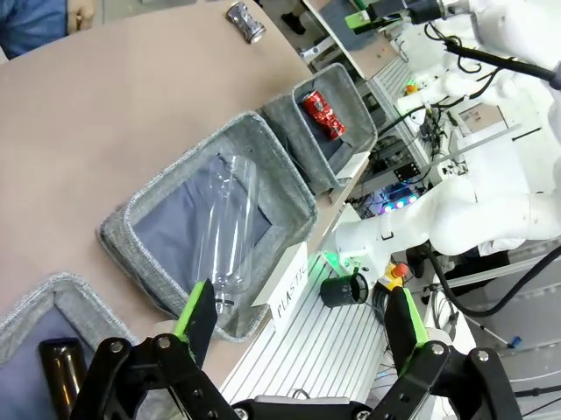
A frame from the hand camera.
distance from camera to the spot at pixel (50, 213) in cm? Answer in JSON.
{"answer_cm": 33.5}
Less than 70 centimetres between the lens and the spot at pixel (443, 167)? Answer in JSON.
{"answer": false}
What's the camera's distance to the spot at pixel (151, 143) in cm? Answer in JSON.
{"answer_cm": 46.5}
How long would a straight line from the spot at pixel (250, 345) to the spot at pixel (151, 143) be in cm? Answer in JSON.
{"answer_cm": 35.5}
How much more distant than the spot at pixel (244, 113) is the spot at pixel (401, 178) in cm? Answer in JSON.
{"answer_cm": 145.6}
